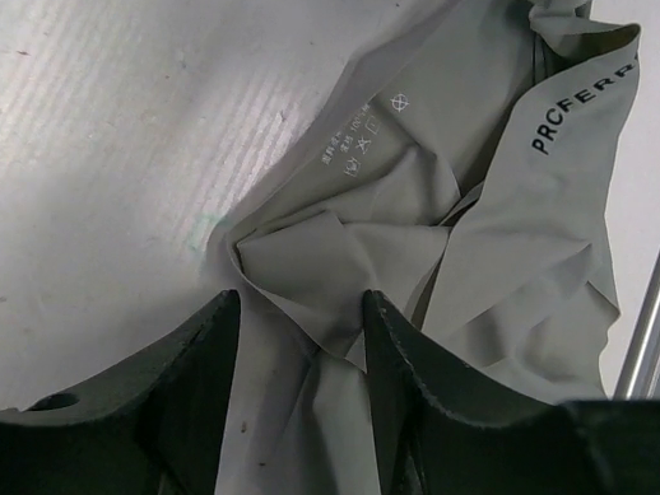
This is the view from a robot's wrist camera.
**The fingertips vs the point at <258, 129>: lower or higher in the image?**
lower

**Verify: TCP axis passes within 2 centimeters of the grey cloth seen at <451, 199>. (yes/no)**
no

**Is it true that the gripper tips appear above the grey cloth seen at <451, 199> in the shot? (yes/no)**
no

